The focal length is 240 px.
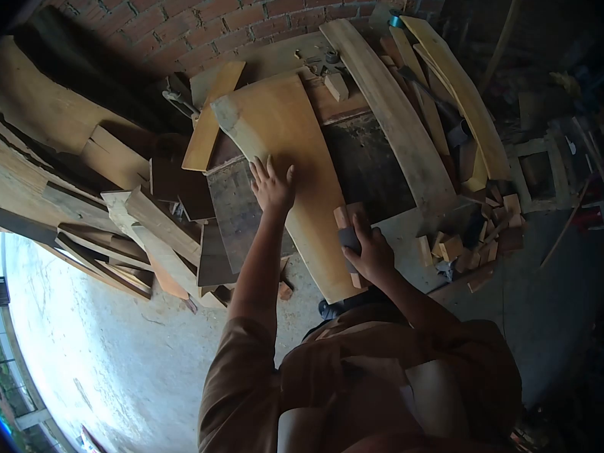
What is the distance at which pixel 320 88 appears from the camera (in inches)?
22.55

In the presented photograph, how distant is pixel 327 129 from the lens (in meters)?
0.570

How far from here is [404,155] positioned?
0.489m

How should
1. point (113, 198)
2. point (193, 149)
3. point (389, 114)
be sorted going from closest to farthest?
point (389, 114) < point (193, 149) < point (113, 198)

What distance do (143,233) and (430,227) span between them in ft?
4.937

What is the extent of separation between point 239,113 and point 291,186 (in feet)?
0.858

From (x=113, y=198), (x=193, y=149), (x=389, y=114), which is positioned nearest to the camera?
(x=389, y=114)

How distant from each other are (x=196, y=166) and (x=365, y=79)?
0.505 m

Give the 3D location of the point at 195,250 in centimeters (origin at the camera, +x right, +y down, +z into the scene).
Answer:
(-45.9, 10.2, 93.9)

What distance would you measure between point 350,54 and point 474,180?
47.6 centimetres

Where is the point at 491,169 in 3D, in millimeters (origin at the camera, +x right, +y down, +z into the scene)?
(458, -139, 416)

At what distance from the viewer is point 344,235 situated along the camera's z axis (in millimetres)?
495

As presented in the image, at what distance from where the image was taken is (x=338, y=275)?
52.4 centimetres

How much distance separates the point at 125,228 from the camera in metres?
0.906

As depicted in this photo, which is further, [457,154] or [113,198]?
[113,198]

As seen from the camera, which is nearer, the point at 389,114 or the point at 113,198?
the point at 389,114

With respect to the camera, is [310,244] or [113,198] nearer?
[310,244]

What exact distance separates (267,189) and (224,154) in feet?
0.641

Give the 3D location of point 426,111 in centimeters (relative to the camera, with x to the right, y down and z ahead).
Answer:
(32.1, -30.0, 49.2)

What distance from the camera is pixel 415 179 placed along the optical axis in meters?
0.484

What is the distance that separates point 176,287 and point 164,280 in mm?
86

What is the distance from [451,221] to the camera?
120.4cm

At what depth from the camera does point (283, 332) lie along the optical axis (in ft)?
4.197
